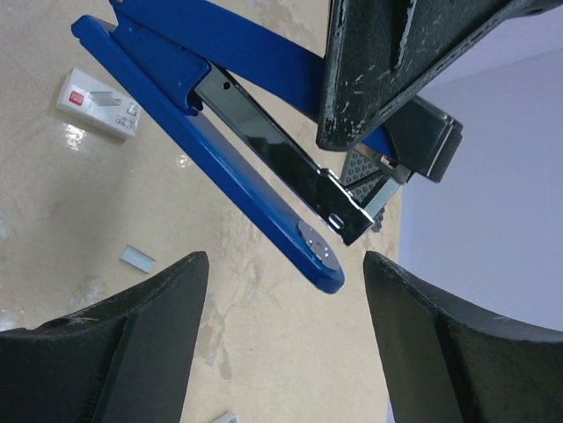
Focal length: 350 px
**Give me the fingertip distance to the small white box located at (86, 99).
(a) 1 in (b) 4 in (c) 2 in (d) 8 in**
(d) 8 in

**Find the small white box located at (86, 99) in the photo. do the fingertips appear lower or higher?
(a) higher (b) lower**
(b) lower

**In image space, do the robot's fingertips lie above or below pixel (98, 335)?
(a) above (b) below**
(a) above

